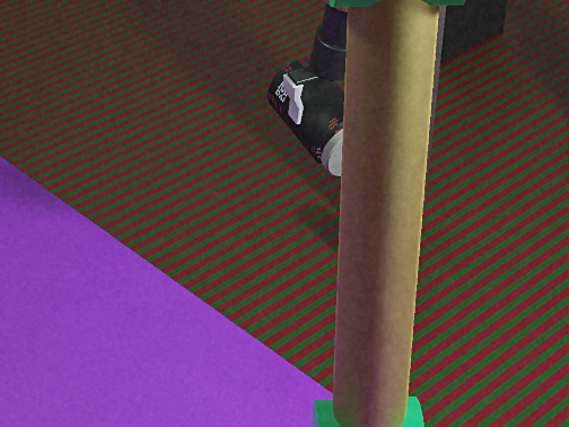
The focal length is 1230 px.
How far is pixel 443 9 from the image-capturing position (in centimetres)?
288.5

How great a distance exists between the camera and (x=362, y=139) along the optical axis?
3.312ft

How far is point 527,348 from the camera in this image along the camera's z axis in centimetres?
280.3

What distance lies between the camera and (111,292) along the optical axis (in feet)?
5.327

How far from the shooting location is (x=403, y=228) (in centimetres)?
105.0

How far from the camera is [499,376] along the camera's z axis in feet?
8.943

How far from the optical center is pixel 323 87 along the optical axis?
153.9cm

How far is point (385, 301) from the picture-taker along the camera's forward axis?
3.553 feet

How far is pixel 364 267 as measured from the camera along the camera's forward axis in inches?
42.07
